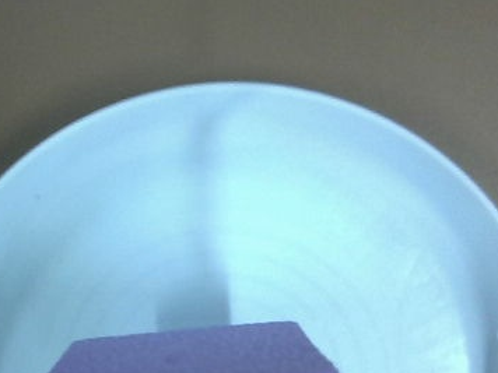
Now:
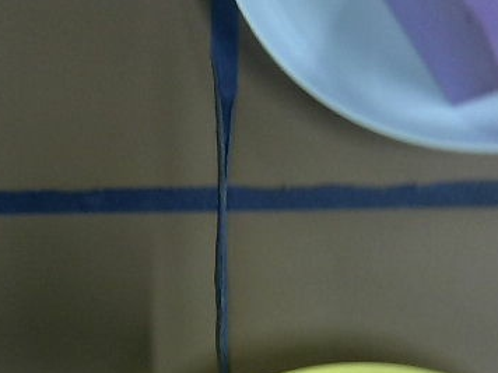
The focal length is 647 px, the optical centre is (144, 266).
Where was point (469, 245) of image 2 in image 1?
out of view
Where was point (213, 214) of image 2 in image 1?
out of view
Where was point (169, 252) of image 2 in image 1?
out of view
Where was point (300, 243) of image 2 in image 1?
out of view
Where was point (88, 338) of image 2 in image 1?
out of view
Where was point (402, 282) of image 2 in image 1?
out of view
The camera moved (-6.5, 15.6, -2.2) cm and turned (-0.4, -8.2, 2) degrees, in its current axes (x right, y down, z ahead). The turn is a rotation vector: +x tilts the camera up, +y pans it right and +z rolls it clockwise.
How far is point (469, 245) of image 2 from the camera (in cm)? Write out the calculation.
Same point in image 1: out of view, so can't triangulate
Depth by eye ≈ 23.6 cm
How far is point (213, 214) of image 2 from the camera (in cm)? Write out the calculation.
Same point in image 1: out of view, so can't triangulate
Depth by eye ≈ 25.2 cm
